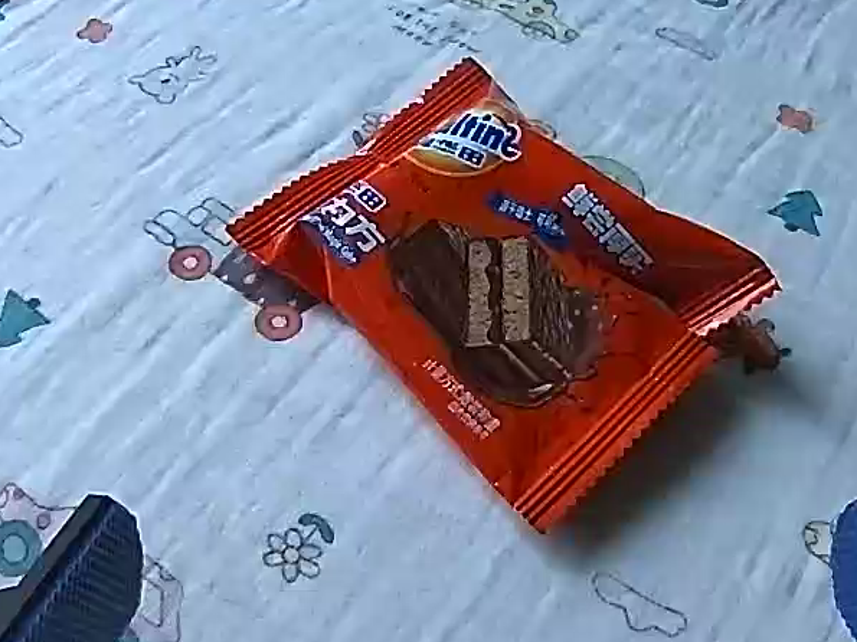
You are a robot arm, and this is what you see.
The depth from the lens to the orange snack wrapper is 20.1 centimetres.
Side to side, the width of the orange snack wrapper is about 6.5 centimetres.
